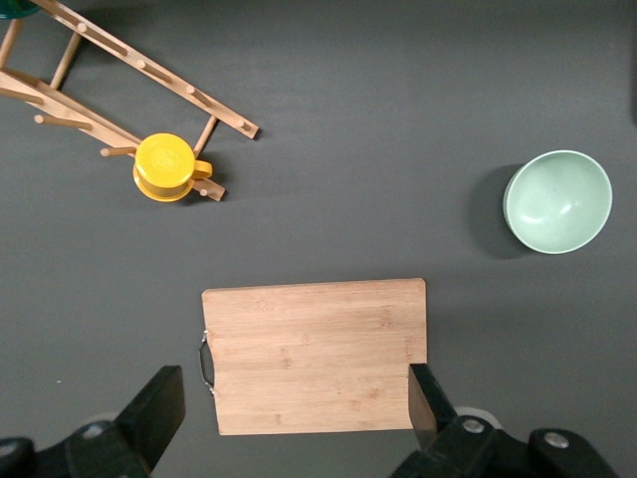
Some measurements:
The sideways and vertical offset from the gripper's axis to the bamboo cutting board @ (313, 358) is 3mm left and 149mm down.
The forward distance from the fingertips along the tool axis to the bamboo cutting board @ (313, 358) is 411mm.
